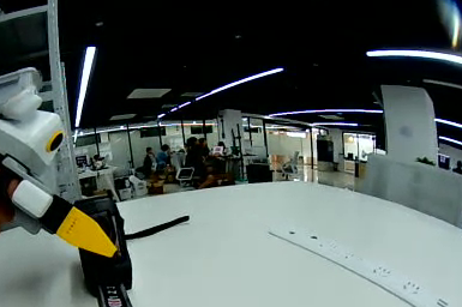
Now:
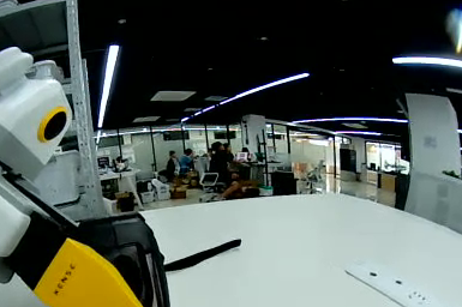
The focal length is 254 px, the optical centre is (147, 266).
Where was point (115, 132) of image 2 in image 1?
[93, 131]
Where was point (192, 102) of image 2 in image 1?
[168, 99]
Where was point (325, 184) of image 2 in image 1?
[303, 175]
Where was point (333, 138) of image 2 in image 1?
[309, 130]
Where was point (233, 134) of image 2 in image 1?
[209, 129]
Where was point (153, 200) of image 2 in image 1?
[130, 197]
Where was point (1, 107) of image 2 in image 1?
[27, 133]
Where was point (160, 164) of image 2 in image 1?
[137, 161]
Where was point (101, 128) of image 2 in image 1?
[78, 127]
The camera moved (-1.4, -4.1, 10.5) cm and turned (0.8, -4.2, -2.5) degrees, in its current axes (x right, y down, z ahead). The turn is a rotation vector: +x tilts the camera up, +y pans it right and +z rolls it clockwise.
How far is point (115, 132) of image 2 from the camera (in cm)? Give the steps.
Match in image 1: (93, 131)
Lens distortion: too large to triangulate
Depth ≈ 537.6 cm
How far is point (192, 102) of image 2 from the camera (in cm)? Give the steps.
Match in image 1: (168, 99)
Lens distortion: too large to triangulate
Depth ≈ 489.7 cm
